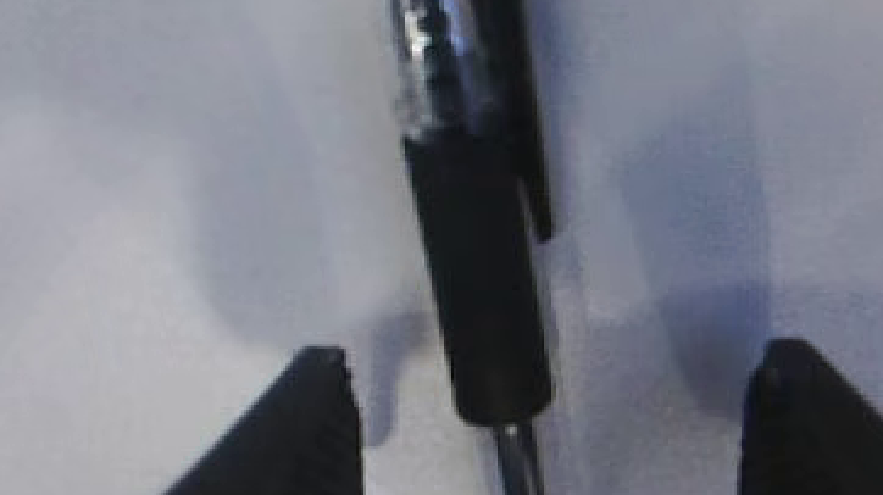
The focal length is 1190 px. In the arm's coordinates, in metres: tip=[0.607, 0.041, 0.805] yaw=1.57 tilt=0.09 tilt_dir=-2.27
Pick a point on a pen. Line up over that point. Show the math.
Pen: pixel (467, 201)
Going straight down, the gripper lands at: (544, 379)
Error right in the image ≈ -0.007 m
Error up in the image ≈ 0.019 m
Image right, in the arm's axes = (cos(yaw), sin(yaw)) = (cos(1.57), sin(1.57)) = (0.001, 1.000)
Image up, in the arm's axes = (-sin(yaw), cos(yaw)) = (-1.000, 0.001)
Move = error right × image right + error up × image up = -0.007 × (0.001, 1.000) + 0.019 × (-1.000, 0.001) = (-0.019, -0.007) m
Goal = tip + move = (0.607, 0.041) + (-0.019, -0.007) = (0.588, 0.034) m
Distance to move = √((-0.019)² + (-0.007)²) = 0.02025 m
Lined up before the move (within 0.02 m)? 0.02025 ≥ 0.02, so no
